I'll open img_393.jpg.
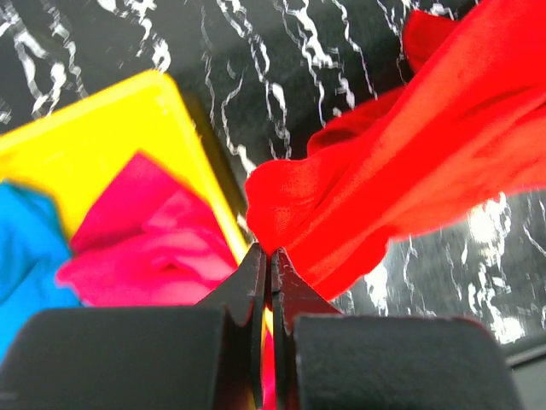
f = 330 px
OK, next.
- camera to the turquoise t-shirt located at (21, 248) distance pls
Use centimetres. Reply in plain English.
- The camera is separated from the turquoise t-shirt located at (21, 248) by 33.1cm.
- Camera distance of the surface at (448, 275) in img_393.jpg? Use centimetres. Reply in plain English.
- The surface at (448, 275) in img_393.jpg appears at a camera distance of 38.5cm.
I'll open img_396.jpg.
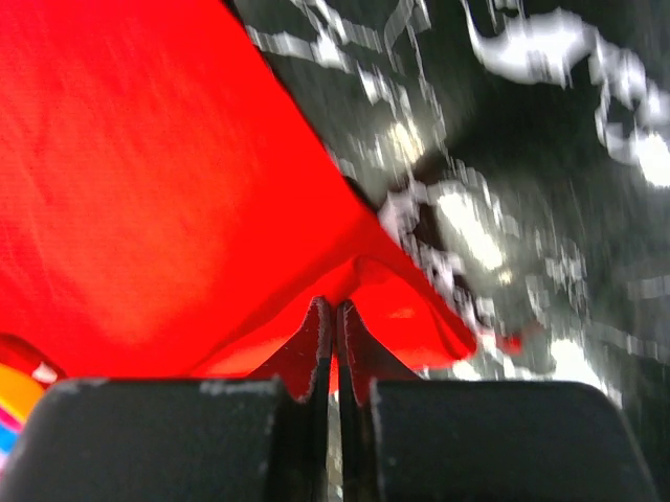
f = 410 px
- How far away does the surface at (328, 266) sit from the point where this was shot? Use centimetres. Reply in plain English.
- The range from the camera to the surface at (328, 266) is 21.3cm.
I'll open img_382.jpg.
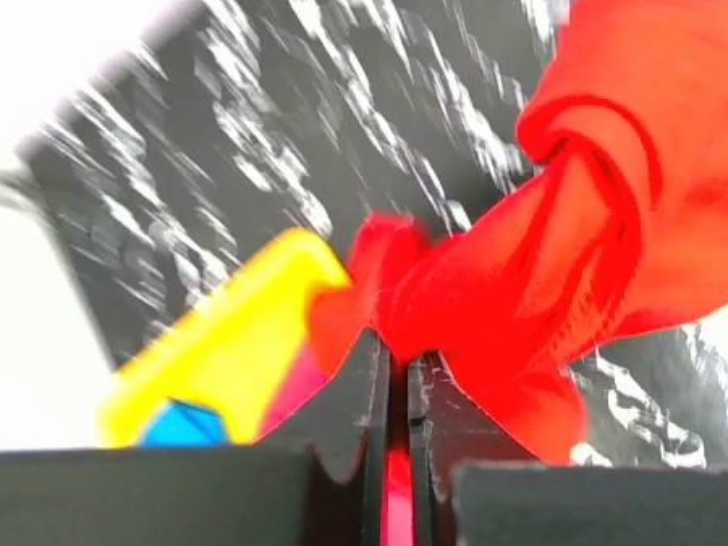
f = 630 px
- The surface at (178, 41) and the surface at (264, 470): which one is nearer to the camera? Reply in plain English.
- Comparing the surface at (178, 41) with the surface at (264, 470), the nearer to the camera is the surface at (264, 470).
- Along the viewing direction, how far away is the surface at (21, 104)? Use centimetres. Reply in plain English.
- The surface at (21, 104) has a depth from the camera of 62.6cm.
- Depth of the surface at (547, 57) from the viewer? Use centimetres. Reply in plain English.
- The distance from the camera to the surface at (547, 57) is 47.9cm.
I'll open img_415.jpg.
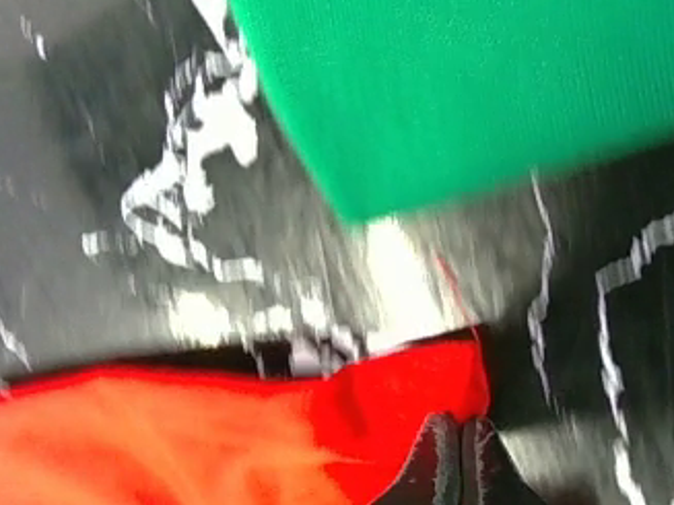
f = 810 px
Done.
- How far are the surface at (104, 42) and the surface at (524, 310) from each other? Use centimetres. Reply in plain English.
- distance from the surface at (104, 42) to the surface at (524, 310) is roughly 8.7cm
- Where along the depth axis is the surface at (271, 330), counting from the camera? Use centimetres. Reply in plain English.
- The depth of the surface at (271, 330) is 16.1cm.
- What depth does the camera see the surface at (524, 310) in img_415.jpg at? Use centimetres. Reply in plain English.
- The surface at (524, 310) in img_415.jpg appears at a camera distance of 13.8cm.
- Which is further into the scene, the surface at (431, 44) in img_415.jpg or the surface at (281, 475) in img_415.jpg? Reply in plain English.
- Ranking the surface at (431, 44) in img_415.jpg and the surface at (281, 475) in img_415.jpg by depth, the farther comes out as the surface at (281, 475) in img_415.jpg.
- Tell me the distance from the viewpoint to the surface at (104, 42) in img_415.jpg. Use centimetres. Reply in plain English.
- The camera's distance to the surface at (104, 42) in img_415.jpg comes out to 15.3cm.
